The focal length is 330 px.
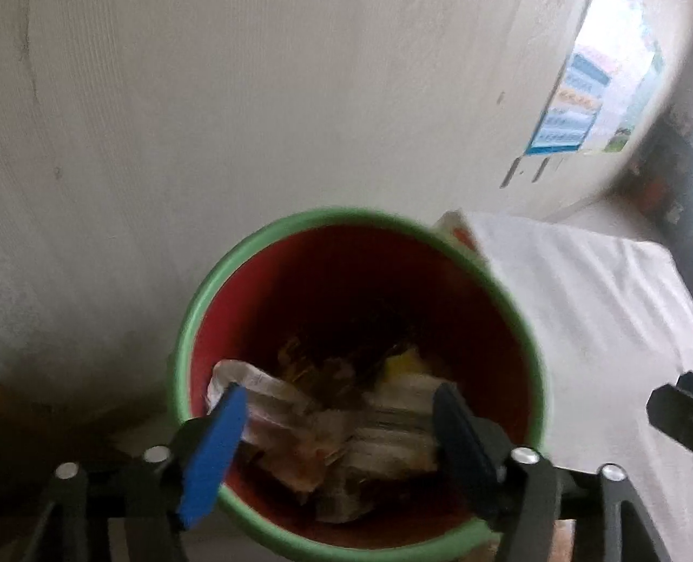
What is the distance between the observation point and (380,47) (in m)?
0.283

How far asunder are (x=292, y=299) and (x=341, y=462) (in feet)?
0.490

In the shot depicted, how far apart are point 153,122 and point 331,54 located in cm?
17.5

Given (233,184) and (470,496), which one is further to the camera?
(233,184)

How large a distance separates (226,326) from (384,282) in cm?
13.8

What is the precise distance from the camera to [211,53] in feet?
0.682

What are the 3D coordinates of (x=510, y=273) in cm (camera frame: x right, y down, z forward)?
(15.5, -1.0, 28.7)

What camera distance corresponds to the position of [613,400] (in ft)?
0.712

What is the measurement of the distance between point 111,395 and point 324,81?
0.561 metres

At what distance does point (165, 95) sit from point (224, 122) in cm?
6.5

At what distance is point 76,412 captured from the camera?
40.3cm

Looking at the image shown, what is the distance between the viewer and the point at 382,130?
0.380 m

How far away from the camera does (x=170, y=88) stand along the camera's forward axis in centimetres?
21.1

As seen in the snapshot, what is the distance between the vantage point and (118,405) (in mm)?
462

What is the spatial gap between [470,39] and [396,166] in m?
0.215

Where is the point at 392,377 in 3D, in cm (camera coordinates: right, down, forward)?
(4.3, 8.8, 29.5)

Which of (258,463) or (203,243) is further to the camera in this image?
(203,243)

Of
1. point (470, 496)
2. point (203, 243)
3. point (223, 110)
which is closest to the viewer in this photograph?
point (470, 496)

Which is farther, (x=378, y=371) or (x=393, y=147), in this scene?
(x=393, y=147)

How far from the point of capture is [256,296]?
0.253 m

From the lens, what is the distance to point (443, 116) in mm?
415

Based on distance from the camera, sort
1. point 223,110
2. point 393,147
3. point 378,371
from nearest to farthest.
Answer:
1. point 223,110
2. point 378,371
3. point 393,147

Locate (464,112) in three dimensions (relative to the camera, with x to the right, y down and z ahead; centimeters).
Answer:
(17.4, -25.3, 42.7)
